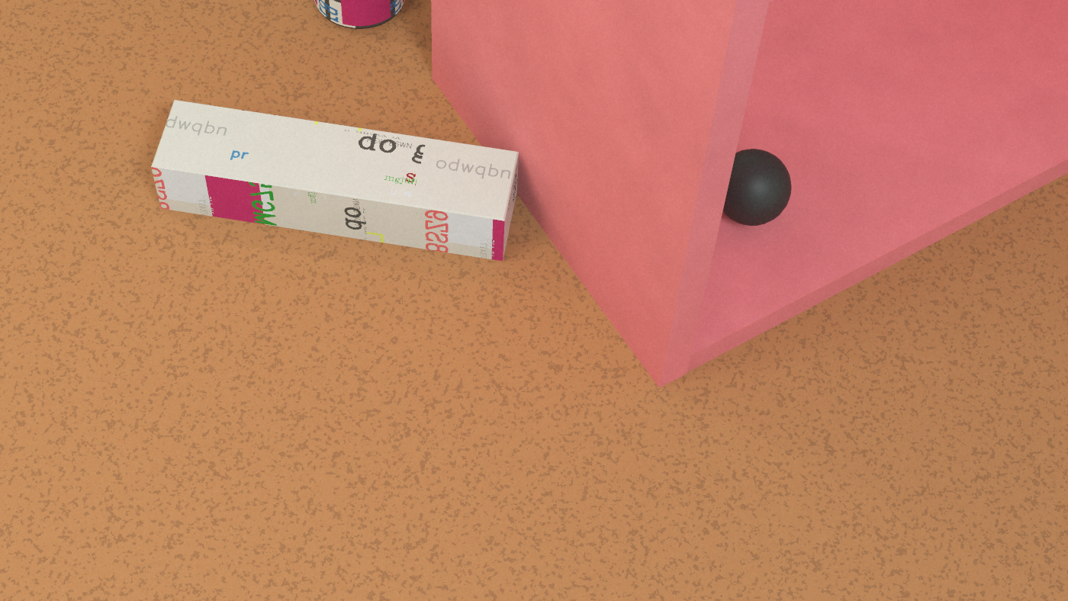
Is point (481, 266) less than 40cm from the camera?
A) No B) Yes
A) No

What's the range from the camera to the box at pixel (336, 179)?
A) 60.6cm B) 91.7cm
B) 91.7cm

Measure how far the box at pixel (336, 179) and the ball at pixel (757, 188) are from each other.
A) 45.5cm B) 4.8cm C) 21.5cm D) 10.1cm
C) 21.5cm

Can you estimate how far point (1026, 84) is from point (451, 232)?
A) 10.7cm B) 19.0cm C) 33.7cm
C) 33.7cm

